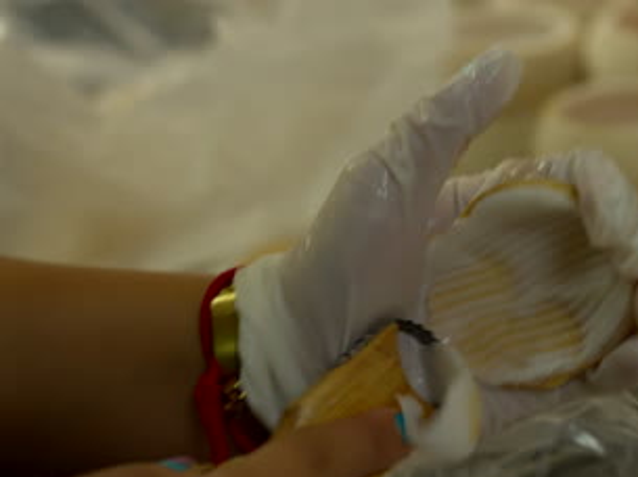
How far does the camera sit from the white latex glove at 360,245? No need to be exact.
That's 666 millimetres.
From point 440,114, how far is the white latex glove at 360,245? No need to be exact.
Looks like 51 millimetres.
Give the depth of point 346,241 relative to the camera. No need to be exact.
665 millimetres from the camera.
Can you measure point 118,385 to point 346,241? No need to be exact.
Approximately 111 millimetres.
